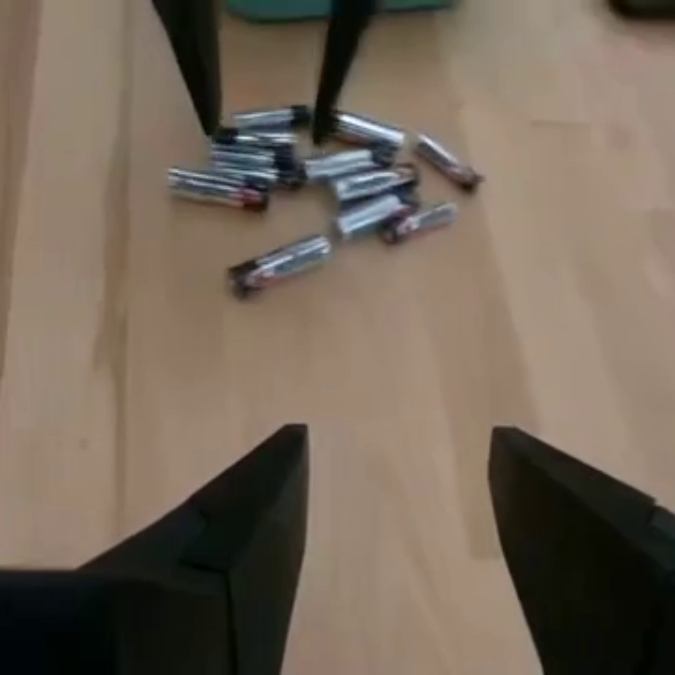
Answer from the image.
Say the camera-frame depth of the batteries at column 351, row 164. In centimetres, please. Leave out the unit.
31.7
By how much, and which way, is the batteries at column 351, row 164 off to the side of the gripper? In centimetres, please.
left by 0.9
